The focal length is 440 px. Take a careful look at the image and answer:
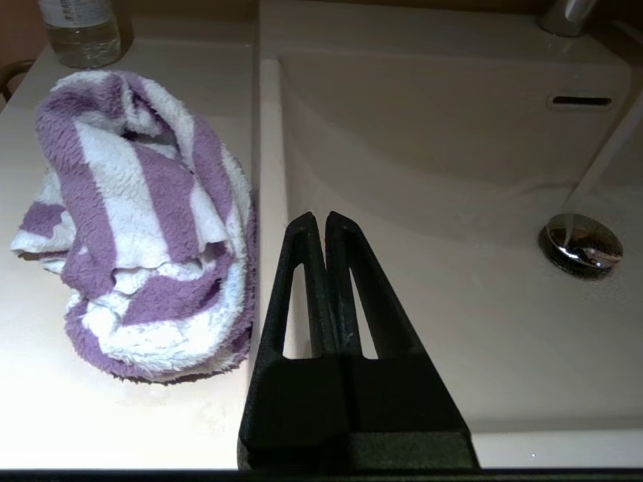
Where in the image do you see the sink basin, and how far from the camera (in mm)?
[456, 168], 423 mm

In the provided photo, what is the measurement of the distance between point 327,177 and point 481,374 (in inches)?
7.75

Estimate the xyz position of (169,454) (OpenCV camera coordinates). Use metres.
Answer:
(-0.071, 0.100, 0.195)

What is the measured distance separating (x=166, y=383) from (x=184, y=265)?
0.063 meters

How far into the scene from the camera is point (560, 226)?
0.380 meters

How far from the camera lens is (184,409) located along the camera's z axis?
211 mm

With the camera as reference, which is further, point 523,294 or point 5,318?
point 523,294

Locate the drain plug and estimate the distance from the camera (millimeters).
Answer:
(583, 242), 368 millimeters

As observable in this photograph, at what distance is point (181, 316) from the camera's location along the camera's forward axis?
199mm

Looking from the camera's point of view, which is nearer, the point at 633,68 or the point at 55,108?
the point at 55,108

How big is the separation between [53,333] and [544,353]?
1.016 ft

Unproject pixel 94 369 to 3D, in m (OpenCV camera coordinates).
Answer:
(-0.119, 0.068, 0.218)

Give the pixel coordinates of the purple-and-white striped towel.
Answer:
(141, 221)

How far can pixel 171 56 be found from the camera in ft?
1.501

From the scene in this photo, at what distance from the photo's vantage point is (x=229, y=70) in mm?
449

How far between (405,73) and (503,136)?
11.6 centimetres

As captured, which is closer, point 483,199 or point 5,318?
point 5,318

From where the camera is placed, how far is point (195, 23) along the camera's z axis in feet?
1.620

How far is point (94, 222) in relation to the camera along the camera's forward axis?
216 mm

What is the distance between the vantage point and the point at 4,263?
0.252m
